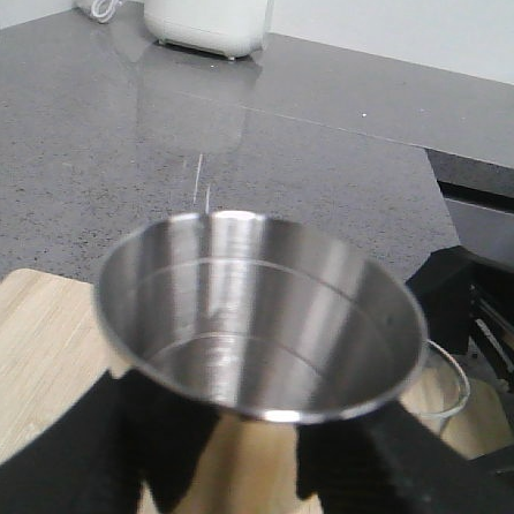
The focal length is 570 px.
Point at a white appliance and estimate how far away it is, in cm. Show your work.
Position in the image: (208, 6)
Opposite edges: (144, 9), (272, 9)
Span in pixels = 272 - 144 = 128 px
Actual span ≈ 20.3 cm
Distance = focal length * actual span / span in pixels = 570 * 20.3 / 128 = 90.4 cm
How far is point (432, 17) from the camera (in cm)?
115.4
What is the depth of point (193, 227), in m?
0.124
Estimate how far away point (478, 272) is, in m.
0.283
